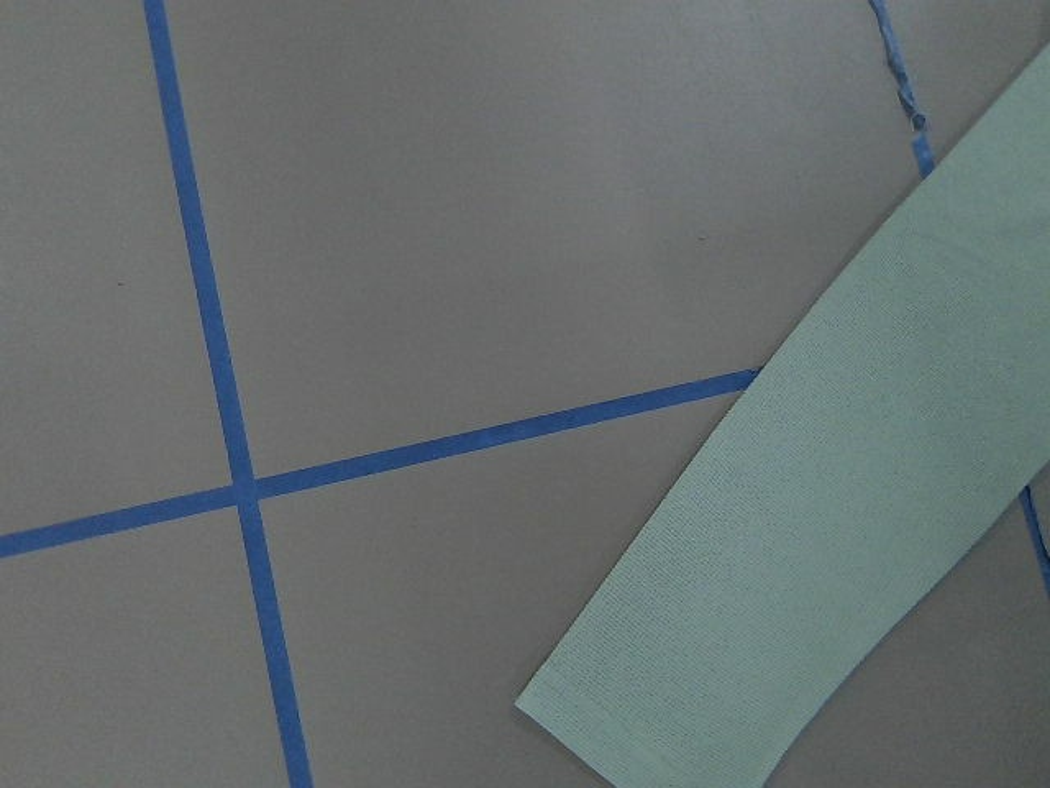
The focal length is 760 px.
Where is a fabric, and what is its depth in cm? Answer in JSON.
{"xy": [888, 434], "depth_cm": 41.3}
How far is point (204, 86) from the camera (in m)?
0.397
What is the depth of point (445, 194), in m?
0.403
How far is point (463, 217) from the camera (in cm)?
40.3
